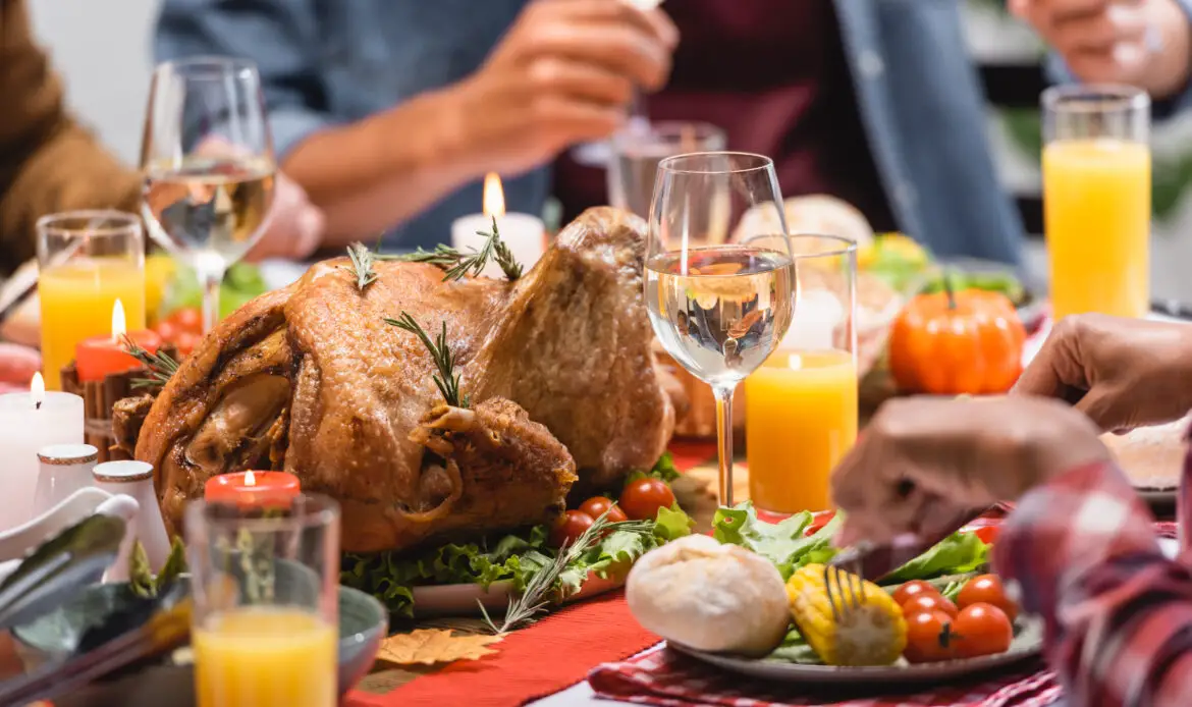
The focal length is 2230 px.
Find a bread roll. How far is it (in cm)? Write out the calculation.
Location: (709, 596)
Opposite edges: (630, 576), (790, 617)
Apparent size = sqrt((790 - 630)**2 + (617 - 576)**2) = 165 px
Real size ~ 8.8 cm
Distance = focal length * real size / apparent size = 2230 * 8.8 / 165 = 118.9 cm
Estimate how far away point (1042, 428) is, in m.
1.04
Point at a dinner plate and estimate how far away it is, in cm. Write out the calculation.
Location: (881, 672)
Opposite edges: (666, 644), (1038, 655)
Apparent size = sqrt((1038 - 666)**2 + (655 - 644)**2) = 372 px
Real size ~ 19.6 cm
Distance = focal length * real size / apparent size = 2230 * 19.6 / 372 = 117.5 cm
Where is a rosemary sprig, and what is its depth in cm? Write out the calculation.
Location: (555, 572)
Opposite edges: (490, 630), (649, 522)
Apparent size = sqrt((649 - 490)**2 + (630 - 522)**2) = 192 px
Real size ~ 11.4 cm
Distance = focal length * real size / apparent size = 2230 * 11.4 / 192 = 132.4 cm
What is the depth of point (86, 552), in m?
1.12
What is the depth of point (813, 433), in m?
1.53
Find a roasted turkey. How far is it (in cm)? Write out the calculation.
Location: (393, 404)
Opposite edges: (126, 428), (651, 357)
Apparent size = sqrt((651 - 126)**2 + (428 - 357)**2) = 530 px
Real size ~ 32.1 cm
Distance = focal length * real size / apparent size = 2230 * 32.1 / 530 = 135.1 cm
